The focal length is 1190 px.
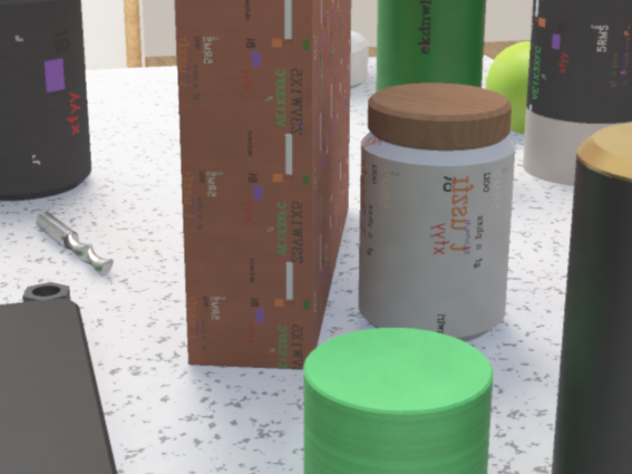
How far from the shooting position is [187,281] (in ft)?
1.592

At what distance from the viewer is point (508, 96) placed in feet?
2.660

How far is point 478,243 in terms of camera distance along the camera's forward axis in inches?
19.62

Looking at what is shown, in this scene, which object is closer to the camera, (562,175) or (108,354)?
(108,354)

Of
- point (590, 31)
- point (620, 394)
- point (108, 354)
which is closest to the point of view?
point (620, 394)

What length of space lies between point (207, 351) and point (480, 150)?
0.459 ft

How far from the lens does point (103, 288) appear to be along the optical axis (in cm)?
57.6

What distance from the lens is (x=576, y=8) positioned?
694mm

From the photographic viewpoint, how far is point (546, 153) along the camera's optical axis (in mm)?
733

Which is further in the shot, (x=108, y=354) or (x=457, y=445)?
(x=108, y=354)

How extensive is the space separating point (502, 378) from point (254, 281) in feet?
0.356

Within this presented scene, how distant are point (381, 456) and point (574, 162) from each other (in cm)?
41.9

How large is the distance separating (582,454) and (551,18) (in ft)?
1.363

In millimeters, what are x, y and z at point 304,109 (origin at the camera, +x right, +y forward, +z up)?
(-4, 456, 48)

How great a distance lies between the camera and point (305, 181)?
0.465 meters

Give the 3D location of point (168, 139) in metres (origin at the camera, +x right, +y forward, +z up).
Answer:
(-0.101, 0.823, 0.067)

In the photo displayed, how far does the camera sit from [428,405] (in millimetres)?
342

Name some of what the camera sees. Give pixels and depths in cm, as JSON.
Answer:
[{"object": "jar", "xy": [9, 77], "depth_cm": 66.8}]
